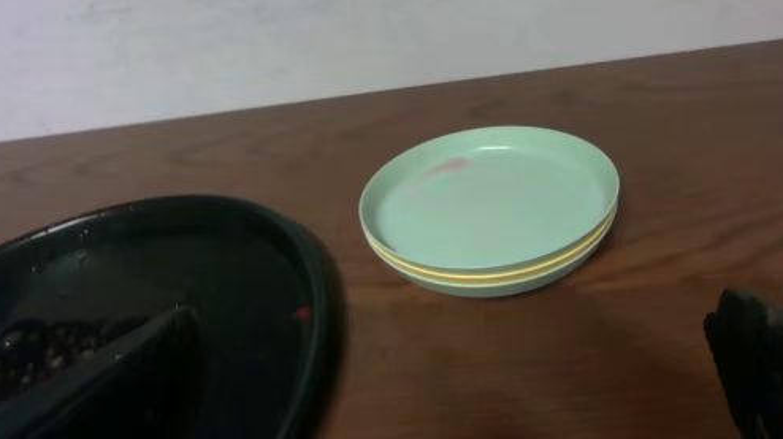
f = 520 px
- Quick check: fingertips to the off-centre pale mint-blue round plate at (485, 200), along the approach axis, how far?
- Roughly 275 millimetres.
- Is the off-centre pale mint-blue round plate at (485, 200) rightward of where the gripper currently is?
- yes
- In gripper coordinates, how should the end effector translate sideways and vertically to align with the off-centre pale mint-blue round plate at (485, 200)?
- 30 millimetres right, 128 millimetres down.
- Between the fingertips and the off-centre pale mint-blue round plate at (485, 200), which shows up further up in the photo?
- The off-centre pale mint-blue round plate at (485, 200).
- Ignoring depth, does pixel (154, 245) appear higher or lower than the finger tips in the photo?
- Higher.
